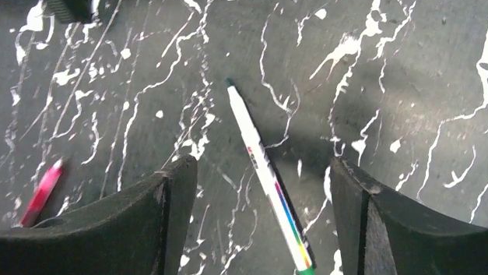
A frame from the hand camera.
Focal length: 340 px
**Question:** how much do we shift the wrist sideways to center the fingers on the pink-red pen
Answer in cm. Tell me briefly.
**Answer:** 16.2 cm to the left.

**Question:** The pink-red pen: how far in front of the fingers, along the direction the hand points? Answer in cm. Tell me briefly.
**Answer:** 4.9 cm more.

